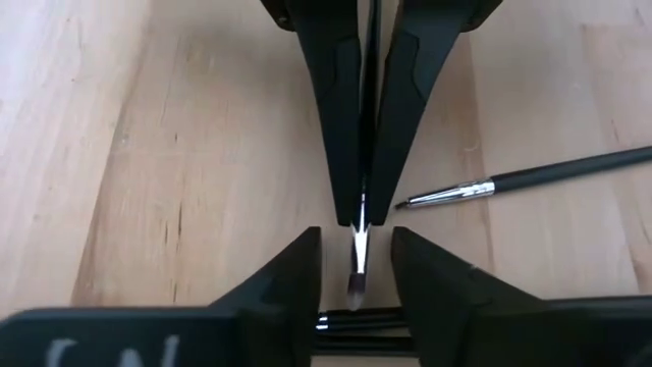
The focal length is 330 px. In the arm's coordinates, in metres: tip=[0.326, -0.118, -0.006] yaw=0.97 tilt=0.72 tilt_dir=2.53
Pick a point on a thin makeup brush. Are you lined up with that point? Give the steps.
Thin makeup brush: pixel (359, 229)
Going straight down, the gripper lands at: (359, 244)
Error right in the picture ≈ -0.001 m
Error up in the picture ≈ 0.002 m
Picture right, in the arm's axes = (cos(yaw), sin(yaw)) = (cos(0.97), sin(0.97)) = (0.565, 0.825)
Picture up, in the arm's axes = (-sin(yaw), cos(yaw)) = (-0.825, 0.565)
Move = error right × picture right + error up × picture up = -0.001 × (0.565, 0.825) + 0.002 × (-0.825, 0.565) = (-0.002, 0.000) m
Goal = tip + move = (0.326, -0.118) + (-0.002, 0.000) = (0.324, -0.118) m
Distance to move = √((-0.002)² + 0.000²) = 0.002 m
Lined up (within 0.02 m)? 0.002 < 0.02, so yes
